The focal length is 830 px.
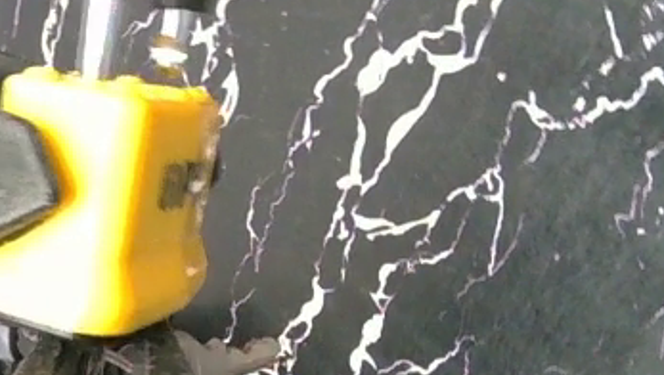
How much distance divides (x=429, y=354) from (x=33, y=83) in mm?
268

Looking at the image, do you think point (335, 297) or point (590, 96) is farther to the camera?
point (335, 297)

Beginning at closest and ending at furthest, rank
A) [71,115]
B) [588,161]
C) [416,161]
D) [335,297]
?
[71,115] → [588,161] → [416,161] → [335,297]

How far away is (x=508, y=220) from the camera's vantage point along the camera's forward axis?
333 mm

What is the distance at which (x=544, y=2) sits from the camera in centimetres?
32.6

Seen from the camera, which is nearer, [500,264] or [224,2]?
[500,264]

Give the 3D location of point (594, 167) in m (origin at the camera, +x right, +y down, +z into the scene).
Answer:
(0.088, -0.006, 0.314)

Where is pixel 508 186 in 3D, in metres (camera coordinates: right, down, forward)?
(0.063, 0.000, 0.333)

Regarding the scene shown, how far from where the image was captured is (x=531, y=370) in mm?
326

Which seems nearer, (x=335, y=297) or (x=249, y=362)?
(x=335, y=297)

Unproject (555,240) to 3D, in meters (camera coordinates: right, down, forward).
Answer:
(0.078, 0.020, 0.322)

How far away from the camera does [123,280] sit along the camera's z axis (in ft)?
0.371

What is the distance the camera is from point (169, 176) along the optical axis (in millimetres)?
120

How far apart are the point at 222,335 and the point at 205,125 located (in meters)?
0.316

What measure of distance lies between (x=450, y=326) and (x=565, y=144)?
0.083 m

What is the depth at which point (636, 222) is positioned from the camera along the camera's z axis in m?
0.305

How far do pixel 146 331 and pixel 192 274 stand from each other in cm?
1.2

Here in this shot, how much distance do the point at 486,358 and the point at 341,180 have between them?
0.325ft

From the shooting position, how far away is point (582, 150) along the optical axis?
0.316 meters

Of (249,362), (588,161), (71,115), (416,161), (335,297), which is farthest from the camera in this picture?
(249,362)

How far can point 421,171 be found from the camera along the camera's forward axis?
1.169ft

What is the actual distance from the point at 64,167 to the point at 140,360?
0.030 meters

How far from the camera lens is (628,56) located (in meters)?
0.308
